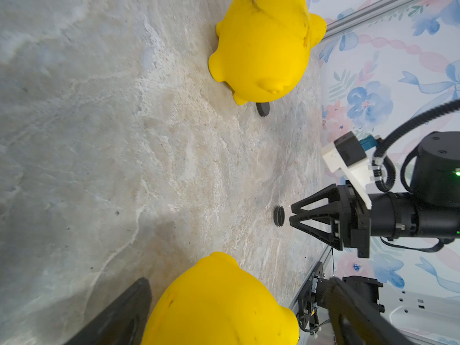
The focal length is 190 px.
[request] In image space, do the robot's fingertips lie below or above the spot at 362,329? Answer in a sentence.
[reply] In the frame, the robot's fingertips are above the spot at 362,329.
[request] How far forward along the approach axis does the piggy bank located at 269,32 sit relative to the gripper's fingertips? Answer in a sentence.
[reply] Along the gripper's pointing direction, the piggy bank located at 269,32 lies ahead of the fingertips by 5.9 in.
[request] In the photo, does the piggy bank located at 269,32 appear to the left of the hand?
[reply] No
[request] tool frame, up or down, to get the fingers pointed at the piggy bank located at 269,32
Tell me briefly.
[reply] Move up.
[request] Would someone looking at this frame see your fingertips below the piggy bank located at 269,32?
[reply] Yes.
